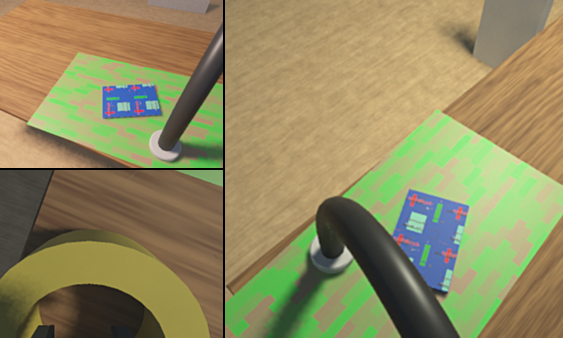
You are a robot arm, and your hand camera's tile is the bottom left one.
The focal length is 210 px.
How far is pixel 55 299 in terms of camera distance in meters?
0.149

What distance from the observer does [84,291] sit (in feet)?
0.489

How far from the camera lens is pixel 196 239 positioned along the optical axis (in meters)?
0.147

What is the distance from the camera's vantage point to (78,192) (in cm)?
13.3

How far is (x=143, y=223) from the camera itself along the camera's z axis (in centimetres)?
14.1
